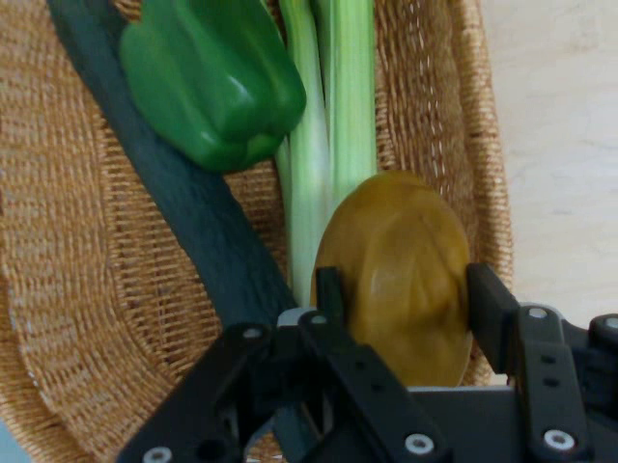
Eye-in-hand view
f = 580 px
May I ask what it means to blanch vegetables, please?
Boiling them briefly, then cooling them in ice water.

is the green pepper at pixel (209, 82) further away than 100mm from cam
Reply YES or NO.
YES

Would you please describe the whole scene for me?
A black robotic gripper is reaching over a woven wicker basket that holds produce. Inside are a green bell pepper, pale green stalks, a long dark green vegetable and a smooth brown oval item between the gripper's fingers. The basket rests on a light-coloured surface.

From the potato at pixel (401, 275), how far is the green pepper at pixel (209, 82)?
131mm

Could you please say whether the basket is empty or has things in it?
The basket has several things in it.

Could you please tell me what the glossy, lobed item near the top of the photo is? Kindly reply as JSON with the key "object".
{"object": "green pepper"}

